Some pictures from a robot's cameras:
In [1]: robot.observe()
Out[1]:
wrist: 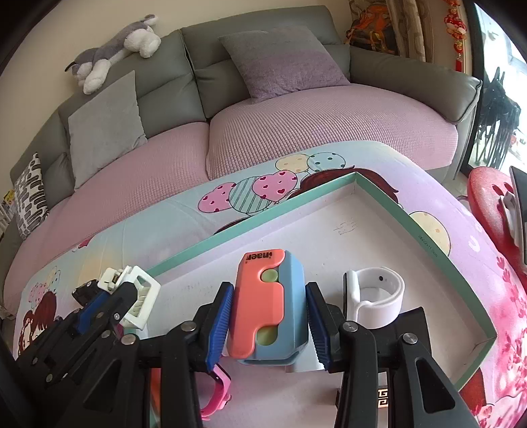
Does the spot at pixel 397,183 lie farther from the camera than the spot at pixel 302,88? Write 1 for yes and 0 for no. 0
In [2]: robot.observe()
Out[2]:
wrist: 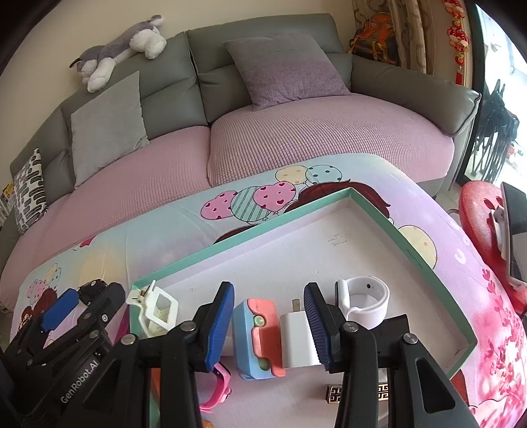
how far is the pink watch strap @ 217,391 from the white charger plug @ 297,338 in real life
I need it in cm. 8.8 cm
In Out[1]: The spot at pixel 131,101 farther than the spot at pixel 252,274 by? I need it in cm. 50.9 cm
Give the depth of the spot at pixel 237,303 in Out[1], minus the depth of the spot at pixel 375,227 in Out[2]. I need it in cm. -10.8 cm
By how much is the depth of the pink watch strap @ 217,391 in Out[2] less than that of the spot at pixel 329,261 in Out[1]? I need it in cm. 5.9 cm
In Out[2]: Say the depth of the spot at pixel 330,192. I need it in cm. 27.9 cm
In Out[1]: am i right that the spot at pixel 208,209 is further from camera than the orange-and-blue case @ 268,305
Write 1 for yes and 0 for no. 1
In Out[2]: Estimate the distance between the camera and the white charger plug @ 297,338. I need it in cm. 12.0 cm
